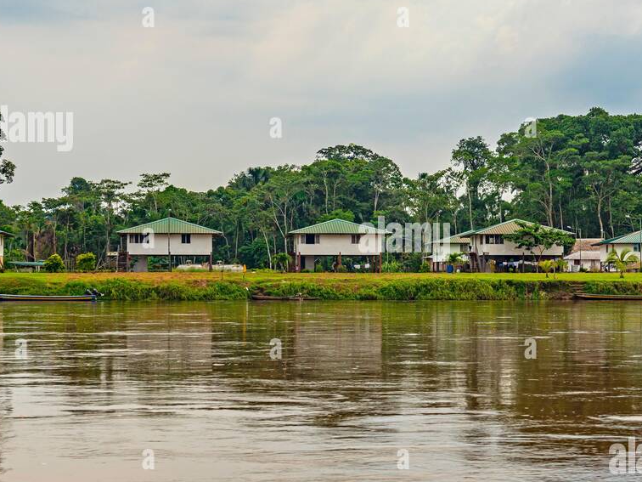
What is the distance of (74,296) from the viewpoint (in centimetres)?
7604

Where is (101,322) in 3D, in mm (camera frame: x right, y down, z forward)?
(-9891, 3701, 50115)

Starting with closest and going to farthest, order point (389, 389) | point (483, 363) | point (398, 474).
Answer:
point (398, 474) → point (389, 389) → point (483, 363)

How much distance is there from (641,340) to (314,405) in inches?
805

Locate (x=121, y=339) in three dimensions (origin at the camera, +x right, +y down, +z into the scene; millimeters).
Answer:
(-7017, 3493, 39114)

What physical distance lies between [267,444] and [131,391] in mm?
7665

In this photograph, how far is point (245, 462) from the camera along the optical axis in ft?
49.9

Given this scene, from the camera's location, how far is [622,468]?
14.2m

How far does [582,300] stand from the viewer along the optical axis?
78.4 m

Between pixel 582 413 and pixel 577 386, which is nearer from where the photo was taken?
pixel 582 413

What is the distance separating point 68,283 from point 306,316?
2913 centimetres

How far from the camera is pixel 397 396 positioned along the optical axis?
73.4ft

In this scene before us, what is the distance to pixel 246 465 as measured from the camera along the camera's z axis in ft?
49.3

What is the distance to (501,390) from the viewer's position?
75.8 feet

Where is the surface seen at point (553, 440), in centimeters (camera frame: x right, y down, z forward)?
(358, 308, 1654)

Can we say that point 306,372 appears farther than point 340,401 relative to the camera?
Yes

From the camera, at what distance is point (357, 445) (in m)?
16.5

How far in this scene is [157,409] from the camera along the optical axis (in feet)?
68.2

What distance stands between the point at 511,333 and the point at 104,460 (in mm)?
28414

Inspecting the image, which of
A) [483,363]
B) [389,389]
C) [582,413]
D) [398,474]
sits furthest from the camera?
[483,363]

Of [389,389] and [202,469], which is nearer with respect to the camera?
[202,469]

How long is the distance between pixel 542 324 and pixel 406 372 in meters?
22.7

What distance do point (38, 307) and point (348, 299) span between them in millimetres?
22179
